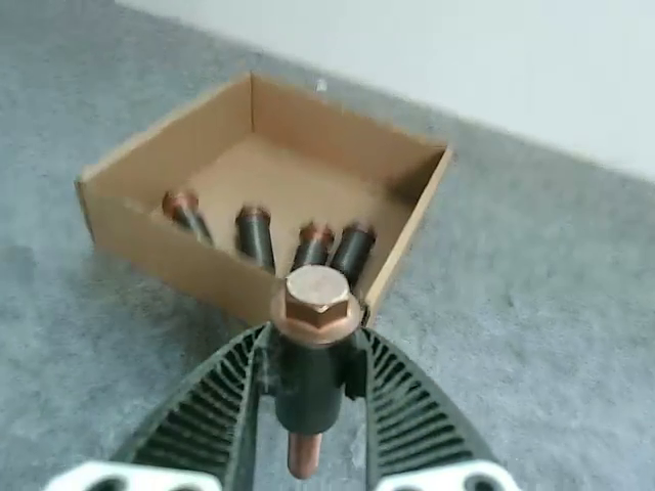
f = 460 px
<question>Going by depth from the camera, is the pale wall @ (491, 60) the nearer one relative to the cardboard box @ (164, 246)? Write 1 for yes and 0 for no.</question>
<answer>0</answer>
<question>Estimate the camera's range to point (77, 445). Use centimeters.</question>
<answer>18.0cm.</answer>
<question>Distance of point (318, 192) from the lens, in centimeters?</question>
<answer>31.8cm.</answer>
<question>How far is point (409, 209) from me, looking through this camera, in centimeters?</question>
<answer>32.2cm.</answer>
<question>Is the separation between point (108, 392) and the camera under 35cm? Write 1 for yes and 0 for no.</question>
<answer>1</answer>
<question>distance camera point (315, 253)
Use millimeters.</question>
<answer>255mm.</answer>
